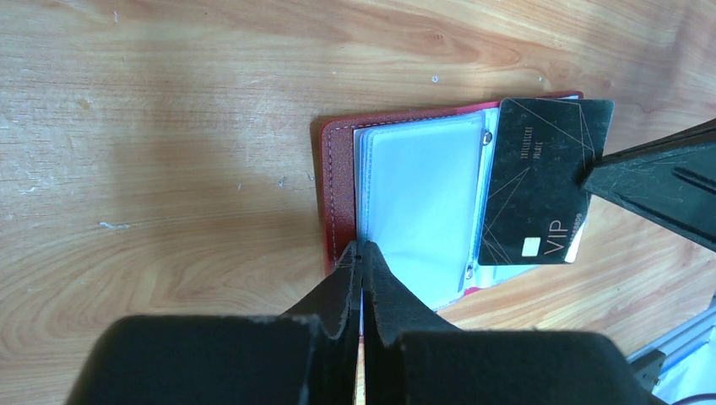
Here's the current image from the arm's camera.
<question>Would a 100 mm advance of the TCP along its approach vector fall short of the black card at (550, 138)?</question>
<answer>no</answer>
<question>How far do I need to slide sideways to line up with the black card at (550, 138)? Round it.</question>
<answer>Relative to the jaws, the side-to-side position of the black card at (550, 138) is 0.09 m right.</answer>
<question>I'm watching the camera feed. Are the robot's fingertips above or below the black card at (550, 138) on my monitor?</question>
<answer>In the picture, the robot's fingertips are below the black card at (550, 138).</answer>
